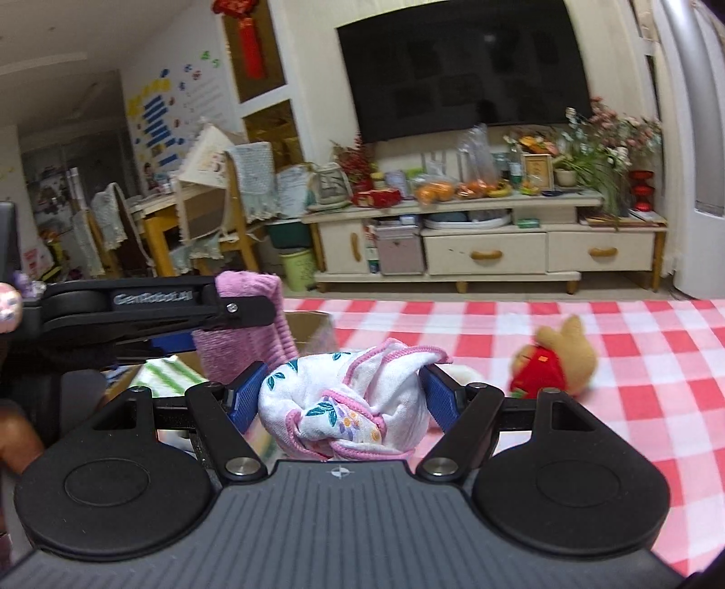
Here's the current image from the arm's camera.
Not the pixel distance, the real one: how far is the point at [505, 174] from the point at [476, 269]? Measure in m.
Approximately 0.48 m.
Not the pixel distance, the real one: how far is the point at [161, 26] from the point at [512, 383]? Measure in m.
Approximately 3.27 m.
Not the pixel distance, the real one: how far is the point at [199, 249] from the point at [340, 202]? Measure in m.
Approximately 0.87 m.
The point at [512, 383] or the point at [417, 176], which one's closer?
That's the point at [512, 383].
